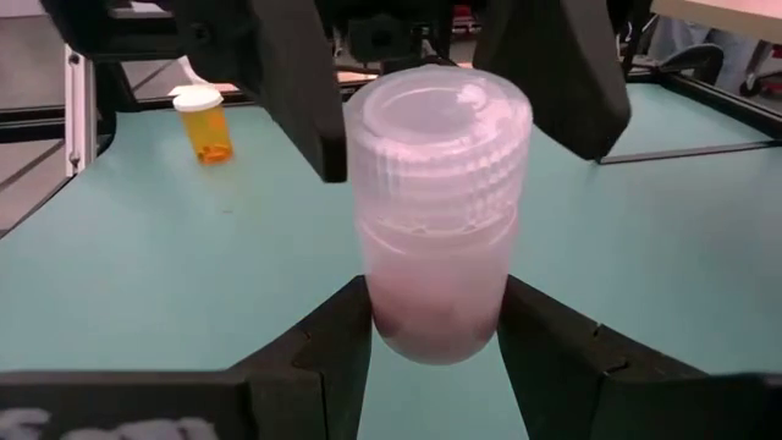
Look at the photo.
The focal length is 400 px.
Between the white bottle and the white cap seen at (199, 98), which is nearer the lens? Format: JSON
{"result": "white bottle"}
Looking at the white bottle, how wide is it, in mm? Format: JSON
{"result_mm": 31}
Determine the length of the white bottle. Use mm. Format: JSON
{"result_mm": 65}
